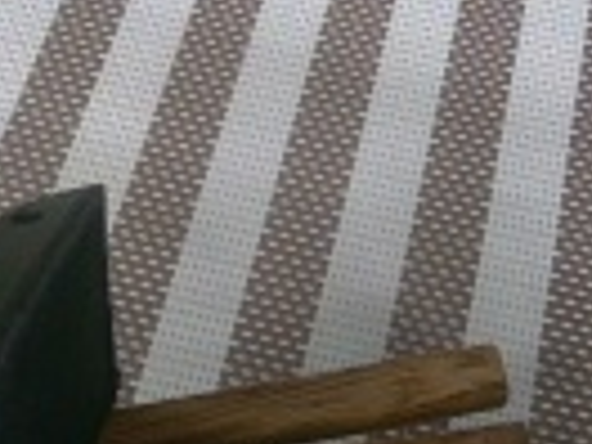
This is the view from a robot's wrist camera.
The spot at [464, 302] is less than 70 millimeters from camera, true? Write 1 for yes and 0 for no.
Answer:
0
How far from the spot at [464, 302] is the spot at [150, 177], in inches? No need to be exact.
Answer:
roughly 2 inches
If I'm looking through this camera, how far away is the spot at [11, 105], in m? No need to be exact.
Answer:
roughly 0.16 meters
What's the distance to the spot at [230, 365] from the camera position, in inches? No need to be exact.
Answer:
roughly 6 inches
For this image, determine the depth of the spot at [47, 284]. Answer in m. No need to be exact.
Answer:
roughly 0.08 meters
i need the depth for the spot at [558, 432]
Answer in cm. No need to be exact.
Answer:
roughly 14 centimeters
